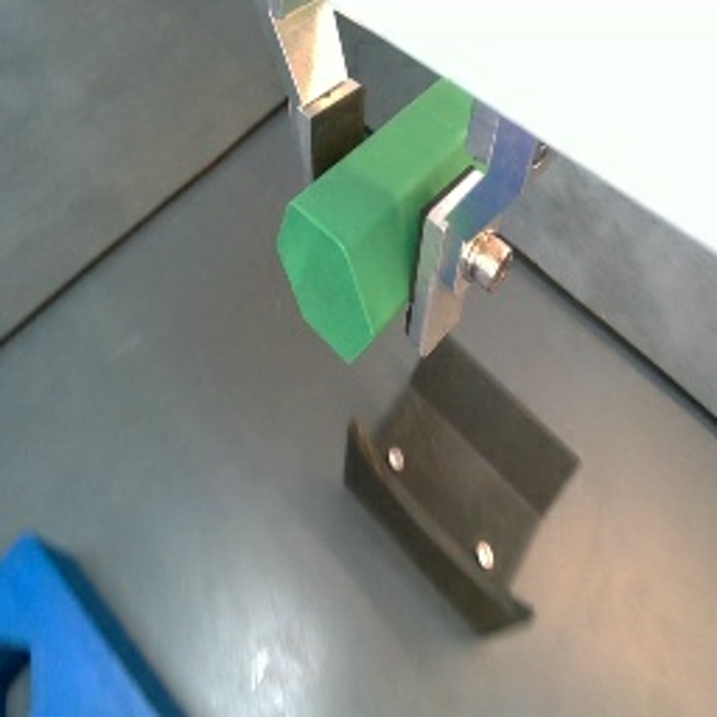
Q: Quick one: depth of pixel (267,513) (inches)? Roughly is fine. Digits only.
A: 12
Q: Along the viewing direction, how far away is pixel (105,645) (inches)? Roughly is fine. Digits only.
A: 9
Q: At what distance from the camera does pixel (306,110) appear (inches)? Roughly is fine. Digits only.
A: 5
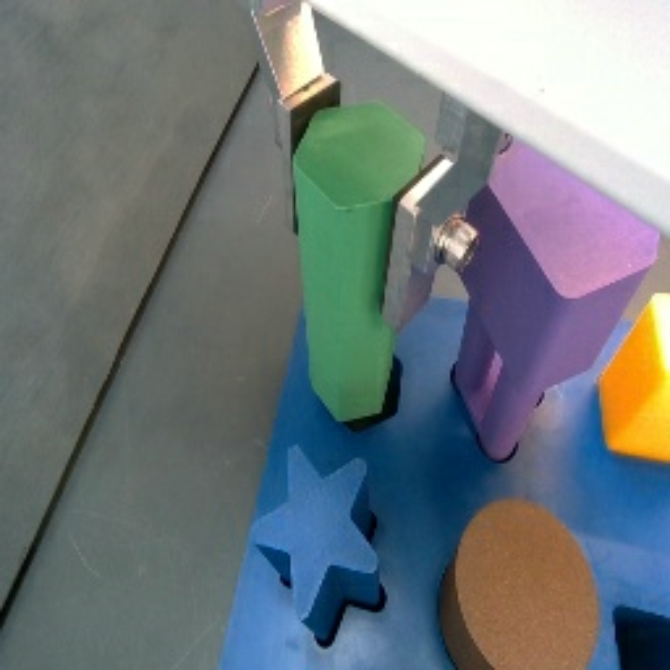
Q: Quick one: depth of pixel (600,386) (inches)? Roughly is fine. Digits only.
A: 8
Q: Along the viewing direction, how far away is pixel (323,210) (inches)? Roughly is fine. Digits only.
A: 5
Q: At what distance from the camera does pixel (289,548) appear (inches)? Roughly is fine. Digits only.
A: 5
